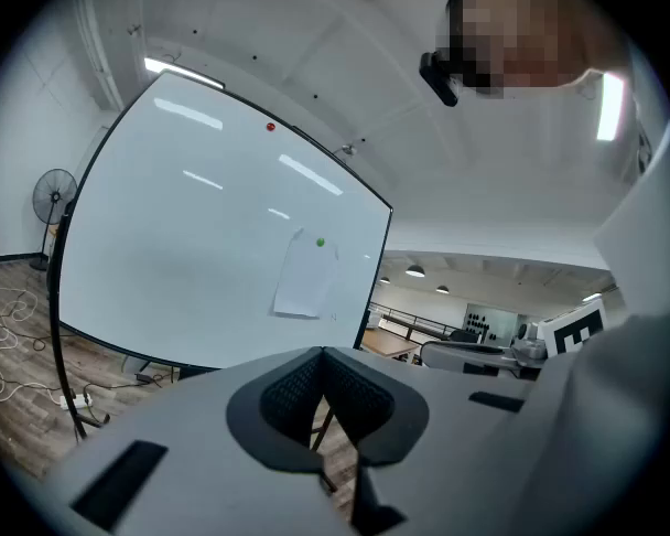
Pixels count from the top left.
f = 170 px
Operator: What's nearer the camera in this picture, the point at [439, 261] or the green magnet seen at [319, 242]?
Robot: The green magnet seen at [319, 242] is nearer.
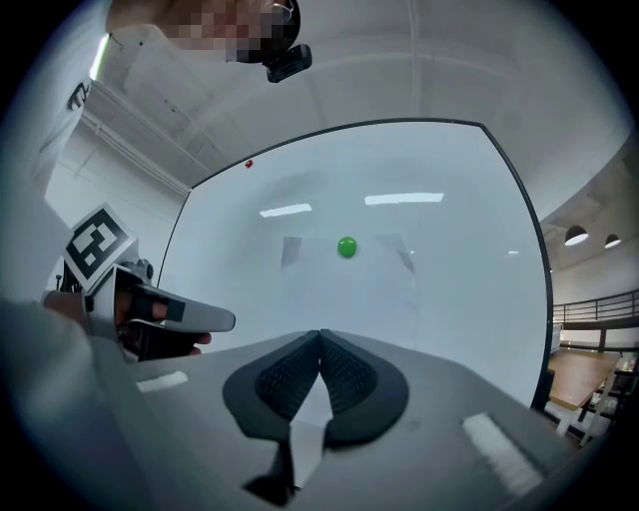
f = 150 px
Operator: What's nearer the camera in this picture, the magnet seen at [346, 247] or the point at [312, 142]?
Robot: The magnet seen at [346, 247] is nearer.
